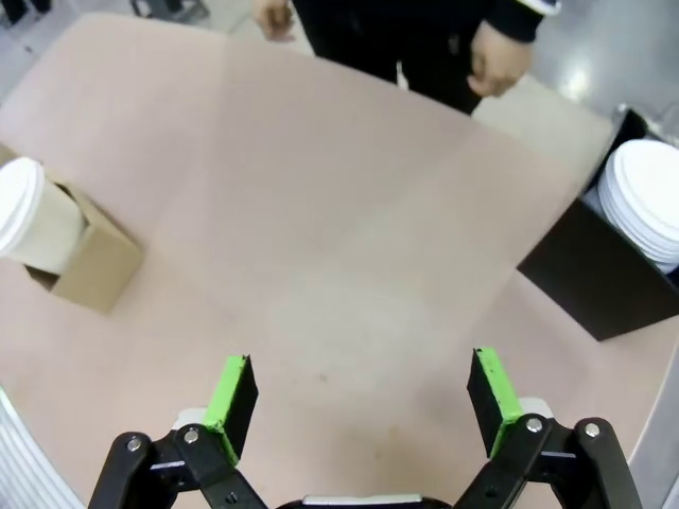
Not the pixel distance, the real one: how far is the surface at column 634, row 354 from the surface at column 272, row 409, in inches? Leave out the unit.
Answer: 14
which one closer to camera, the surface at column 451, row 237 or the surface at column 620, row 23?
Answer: surface at column 451, row 237
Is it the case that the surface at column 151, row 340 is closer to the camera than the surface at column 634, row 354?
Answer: Nope
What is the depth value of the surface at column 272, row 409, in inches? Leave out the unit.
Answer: 13
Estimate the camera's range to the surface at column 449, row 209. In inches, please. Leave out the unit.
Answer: 14
